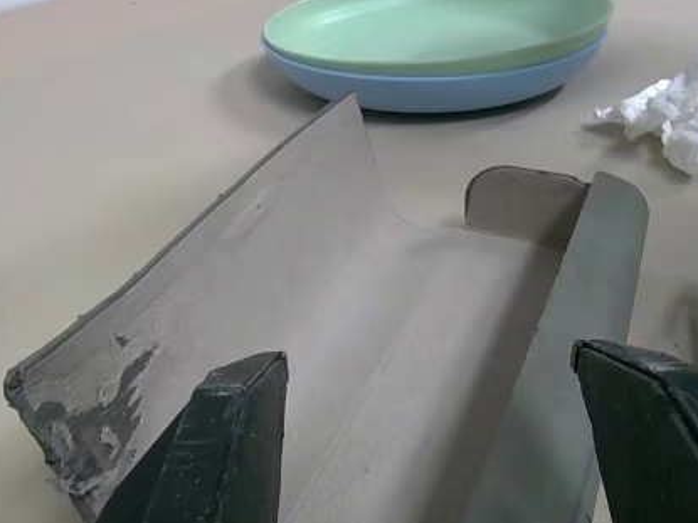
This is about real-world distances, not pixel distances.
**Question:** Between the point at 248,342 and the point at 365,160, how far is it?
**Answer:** 80 mm.

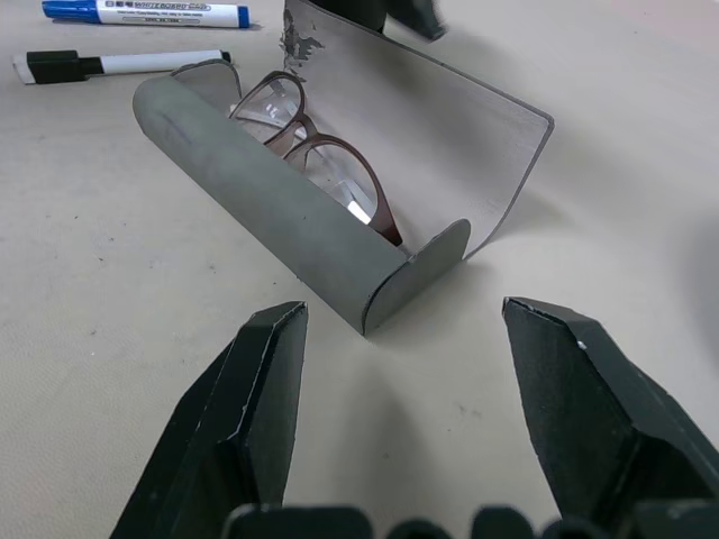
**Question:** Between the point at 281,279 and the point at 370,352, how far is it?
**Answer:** 44 mm.

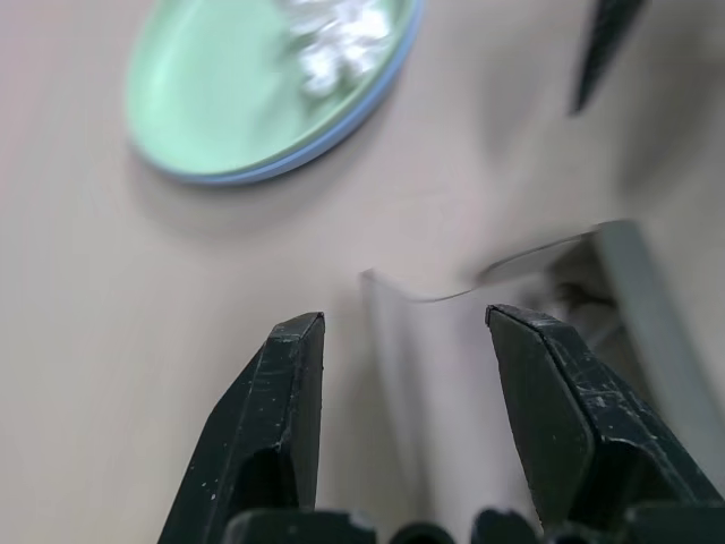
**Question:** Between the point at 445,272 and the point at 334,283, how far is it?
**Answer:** 51 mm.

